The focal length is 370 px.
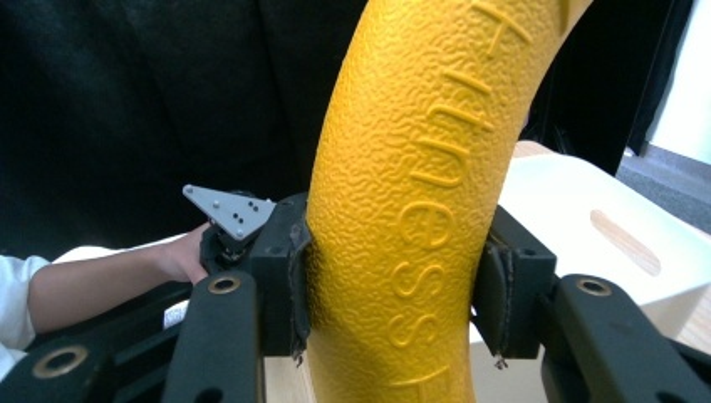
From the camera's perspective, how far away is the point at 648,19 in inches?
40.97

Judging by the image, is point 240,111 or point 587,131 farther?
point 587,131

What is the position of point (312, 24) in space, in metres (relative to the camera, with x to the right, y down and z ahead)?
(-0.134, -0.563, 1.158)

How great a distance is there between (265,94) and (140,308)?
889 millimetres

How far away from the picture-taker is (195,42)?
3.526ft

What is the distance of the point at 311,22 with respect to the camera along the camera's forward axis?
1.153 meters

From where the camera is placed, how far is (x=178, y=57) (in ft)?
3.544

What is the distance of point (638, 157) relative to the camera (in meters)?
1.683

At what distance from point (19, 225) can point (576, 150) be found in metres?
2.054

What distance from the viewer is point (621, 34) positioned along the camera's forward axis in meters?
1.119

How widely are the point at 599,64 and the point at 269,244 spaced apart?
1.489m

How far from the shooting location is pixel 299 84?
4.082 ft

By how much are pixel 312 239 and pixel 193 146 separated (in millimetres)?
1283

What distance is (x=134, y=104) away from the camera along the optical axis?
1.114 m

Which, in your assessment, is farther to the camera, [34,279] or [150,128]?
[150,128]

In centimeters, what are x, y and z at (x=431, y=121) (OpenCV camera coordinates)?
(1.5, -1.5, 6.9)

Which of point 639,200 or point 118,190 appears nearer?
point 639,200
